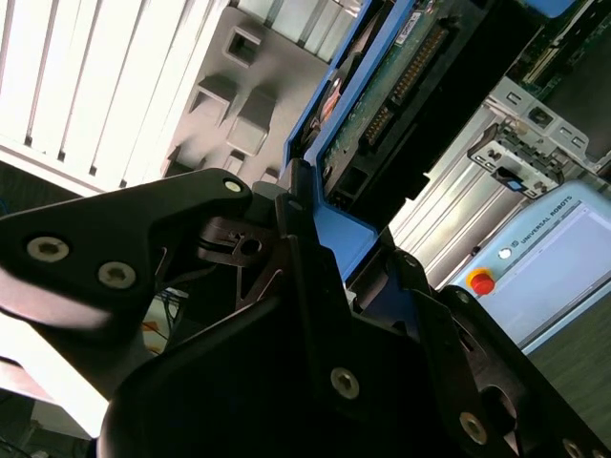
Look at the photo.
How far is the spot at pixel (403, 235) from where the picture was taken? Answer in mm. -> 535
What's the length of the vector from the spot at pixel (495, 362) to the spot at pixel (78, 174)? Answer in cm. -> 52.7
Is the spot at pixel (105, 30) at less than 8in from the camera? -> nope
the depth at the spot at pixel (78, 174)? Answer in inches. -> 19.1
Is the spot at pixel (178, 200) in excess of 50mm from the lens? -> yep
